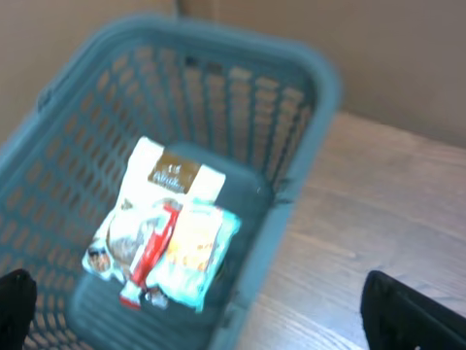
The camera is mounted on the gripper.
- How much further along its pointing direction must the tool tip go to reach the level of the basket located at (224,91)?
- 35.0 centimeters.
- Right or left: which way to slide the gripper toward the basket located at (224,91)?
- Right.
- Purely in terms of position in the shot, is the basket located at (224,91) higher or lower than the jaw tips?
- Higher.
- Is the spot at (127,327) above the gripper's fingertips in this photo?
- No.
